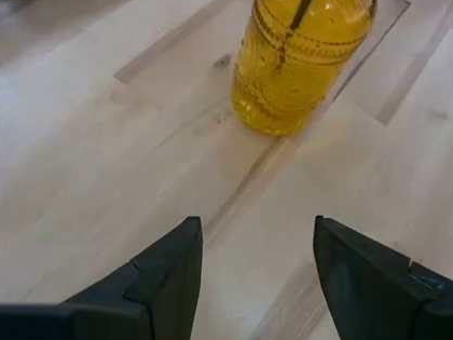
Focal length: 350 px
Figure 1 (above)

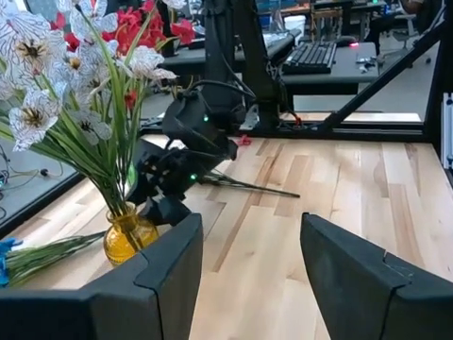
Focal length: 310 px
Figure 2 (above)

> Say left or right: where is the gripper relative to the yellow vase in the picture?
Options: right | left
right
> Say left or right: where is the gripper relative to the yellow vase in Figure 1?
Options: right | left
left
